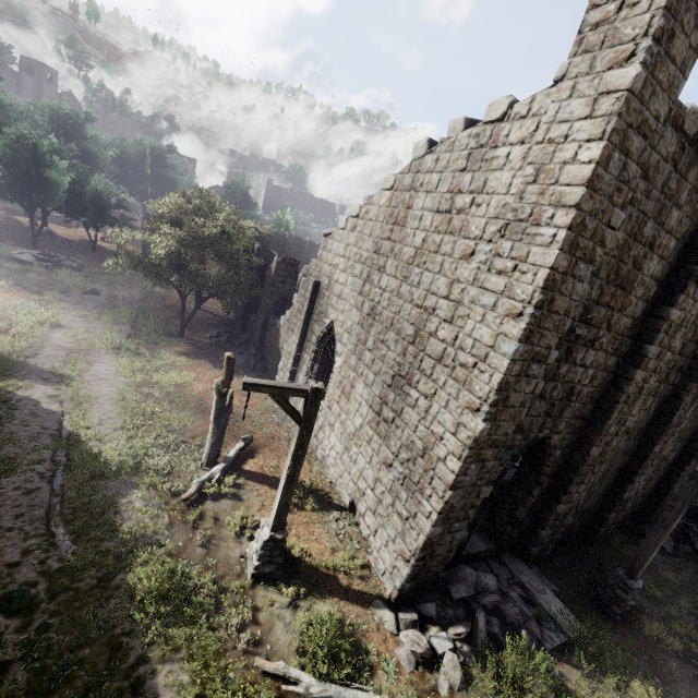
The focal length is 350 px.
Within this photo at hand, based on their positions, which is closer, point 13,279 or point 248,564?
point 248,564

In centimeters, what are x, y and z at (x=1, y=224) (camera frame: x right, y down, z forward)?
(-3325, -1195, 3341)

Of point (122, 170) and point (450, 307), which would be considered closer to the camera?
point (450, 307)

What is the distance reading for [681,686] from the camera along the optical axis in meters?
8.39

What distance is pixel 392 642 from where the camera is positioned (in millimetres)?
7277

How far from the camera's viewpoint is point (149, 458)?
1052 cm

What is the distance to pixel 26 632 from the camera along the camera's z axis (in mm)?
5863

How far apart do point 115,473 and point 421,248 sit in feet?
33.6

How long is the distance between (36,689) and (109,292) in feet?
79.8

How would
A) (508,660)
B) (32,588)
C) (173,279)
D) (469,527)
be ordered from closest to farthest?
(32,588) < (508,660) < (469,527) < (173,279)

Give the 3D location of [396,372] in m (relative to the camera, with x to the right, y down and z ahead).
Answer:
(1.31, 0.65, 9.62)

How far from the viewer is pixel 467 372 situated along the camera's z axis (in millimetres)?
7195

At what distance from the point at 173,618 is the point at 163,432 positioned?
257 inches

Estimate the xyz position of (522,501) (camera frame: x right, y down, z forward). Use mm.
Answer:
(4965, 4342, 9961)

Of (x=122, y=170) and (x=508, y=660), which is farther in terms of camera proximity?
(x=122, y=170)

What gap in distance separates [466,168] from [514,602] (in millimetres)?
10896

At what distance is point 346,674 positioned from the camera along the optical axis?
21.2ft

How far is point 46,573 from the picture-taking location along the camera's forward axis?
6.79m

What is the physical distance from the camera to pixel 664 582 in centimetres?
1209

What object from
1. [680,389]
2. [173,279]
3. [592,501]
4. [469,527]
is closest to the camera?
[469,527]

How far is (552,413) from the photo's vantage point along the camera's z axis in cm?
863

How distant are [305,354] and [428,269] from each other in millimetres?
7485

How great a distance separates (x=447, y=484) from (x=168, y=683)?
589 cm
